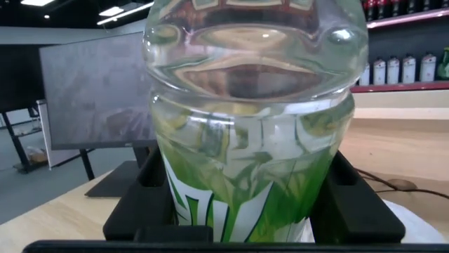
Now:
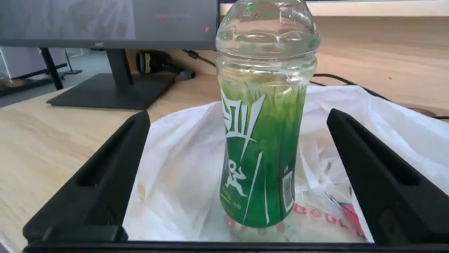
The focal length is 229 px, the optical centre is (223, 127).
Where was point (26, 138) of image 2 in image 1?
[68, 230]
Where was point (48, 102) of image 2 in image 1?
[85, 194]
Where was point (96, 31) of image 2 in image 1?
[126, 135]
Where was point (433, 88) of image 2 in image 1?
[408, 161]
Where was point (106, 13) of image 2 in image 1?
[134, 121]
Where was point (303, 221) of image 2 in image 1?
out of view
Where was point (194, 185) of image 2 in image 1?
out of view
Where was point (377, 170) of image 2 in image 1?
on the gripper
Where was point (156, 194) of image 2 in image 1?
out of view
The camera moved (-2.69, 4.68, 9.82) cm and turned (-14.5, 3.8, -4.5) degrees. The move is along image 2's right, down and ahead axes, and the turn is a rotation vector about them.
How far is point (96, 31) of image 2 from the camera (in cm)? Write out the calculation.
Same point in image 1: (126, 135)
Lens distortion: small
Without the rotation = (126, 135) rotated by (14.5, -3.8, 4.5) degrees = (106, 67)
Parallax in y = 67 - 31 = 36 px
Pixels from centre = 67 - 127 = -60 px
Depth = (focal length * move down - pixels from centre * move ahead) / parallax = (229 * 4.68 - (-60) * 9.82) / 36 = (1071.72 - (-589.2)) / 36 = 1660.92 / 36 = 46.1 cm
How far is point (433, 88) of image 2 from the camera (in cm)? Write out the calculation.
Same point in image 1: (408, 161)
Lens distortion: small
Without the rotation = (408, 161) rotated by (14.5, -3.8, 4.5) degrees = (381, 116)
Parallax in x = 381 - 433 = -52 px
Pixels from centre = 381 - 223 = 158 px
Depth = (focal length * move right - pixels from centre * move ahead) / parallax = (229 * (-2.69) - 158 * 9.82) / (-52) = (-616.01 - 1551.56) / (-52) = -2167.57 / (-52) = 41.7 cm
